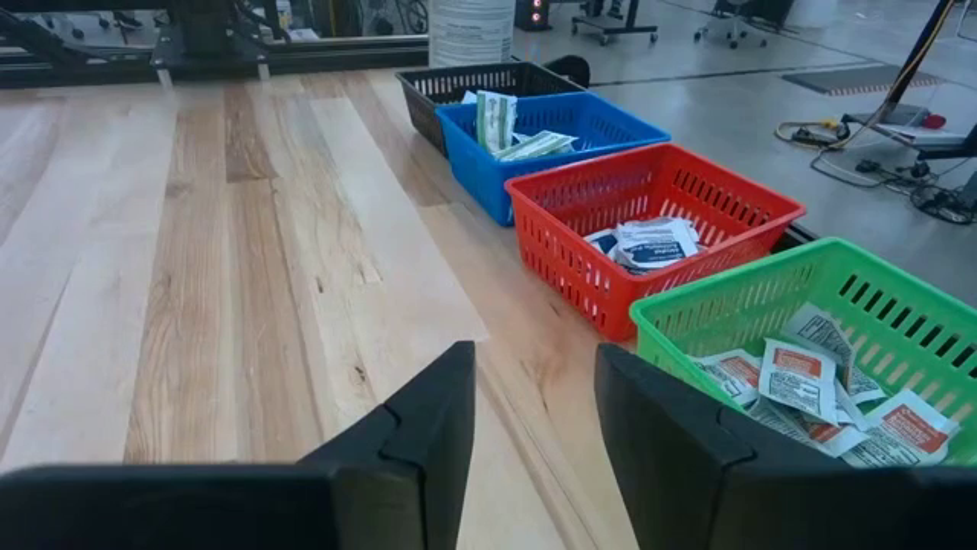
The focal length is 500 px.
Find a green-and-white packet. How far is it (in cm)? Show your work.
Pixel: (496, 106)
Opposite edges: (477, 121), (513, 124)
Size in the image = √((513 - 477)² + (124 - 121)²) = 36 px
Real size ≈ 3.0 cm
Distance from the camera = focal length · real size / size in the image = 500 · 3.0 / 36 = 41.7 cm
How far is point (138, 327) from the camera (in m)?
0.260
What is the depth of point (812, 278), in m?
0.273
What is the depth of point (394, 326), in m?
0.276
